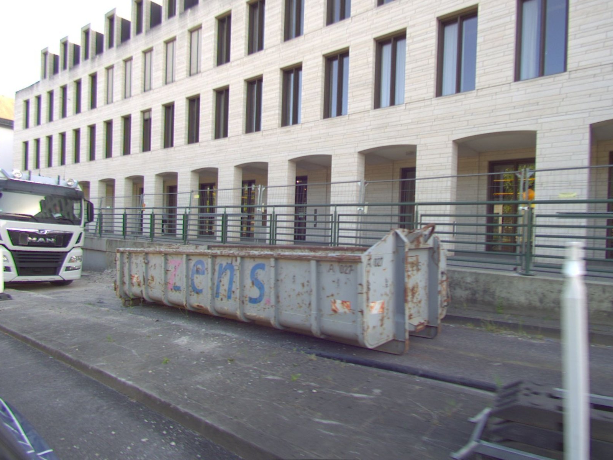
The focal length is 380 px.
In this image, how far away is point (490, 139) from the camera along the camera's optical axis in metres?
12.4

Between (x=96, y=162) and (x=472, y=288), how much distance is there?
2860 cm

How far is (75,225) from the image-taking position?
12158mm

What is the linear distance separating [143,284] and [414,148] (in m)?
10.5

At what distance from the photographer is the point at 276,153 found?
17.1 m

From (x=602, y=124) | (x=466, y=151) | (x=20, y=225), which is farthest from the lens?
(x=466, y=151)

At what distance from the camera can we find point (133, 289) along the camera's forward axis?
8.09 meters

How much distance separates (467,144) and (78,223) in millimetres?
13080

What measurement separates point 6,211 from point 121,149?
1651 cm

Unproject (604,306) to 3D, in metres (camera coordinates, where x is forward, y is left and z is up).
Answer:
(5.43, -4.33, -1.09)

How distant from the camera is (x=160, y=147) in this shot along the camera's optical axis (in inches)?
912

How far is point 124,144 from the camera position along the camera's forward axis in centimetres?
2629

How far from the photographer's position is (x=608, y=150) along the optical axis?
1173 centimetres

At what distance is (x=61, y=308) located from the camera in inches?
309

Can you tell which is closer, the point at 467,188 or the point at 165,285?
the point at 165,285

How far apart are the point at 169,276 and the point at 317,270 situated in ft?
11.8

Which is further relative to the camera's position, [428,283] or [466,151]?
[466,151]

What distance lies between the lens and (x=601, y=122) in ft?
32.0

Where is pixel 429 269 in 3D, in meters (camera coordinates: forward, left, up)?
(5.34, -1.73, -0.55)

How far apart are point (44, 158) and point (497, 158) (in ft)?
116

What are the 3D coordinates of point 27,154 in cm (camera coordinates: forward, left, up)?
(3615, 2585, 682)

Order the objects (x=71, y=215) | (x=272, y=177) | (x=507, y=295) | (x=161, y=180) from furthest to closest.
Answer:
1. (x=161, y=180)
2. (x=272, y=177)
3. (x=71, y=215)
4. (x=507, y=295)

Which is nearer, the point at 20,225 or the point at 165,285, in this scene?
the point at 165,285
